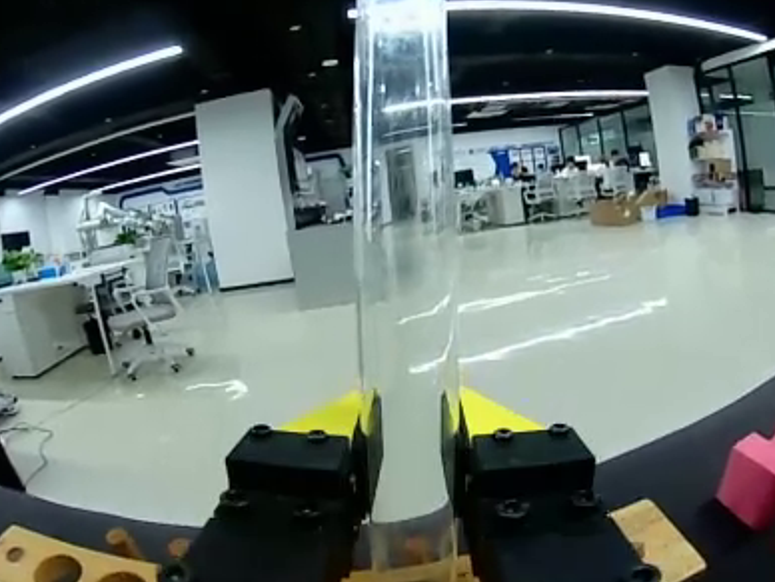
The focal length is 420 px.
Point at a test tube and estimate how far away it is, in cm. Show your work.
Position in the image: (406, 205)
Edge pixels: (359, 309), (457, 308)
Span in the image = √((457 - 359)² + (309 - 308)²) = 98 px
Actual span ≈ 2.1 cm
Distance from the camera = focal length · actual span / span in the image = 420 · 2.1 / 98 = 9.0 cm
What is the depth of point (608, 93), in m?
5.464
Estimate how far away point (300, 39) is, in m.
3.980
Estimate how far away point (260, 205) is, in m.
4.734
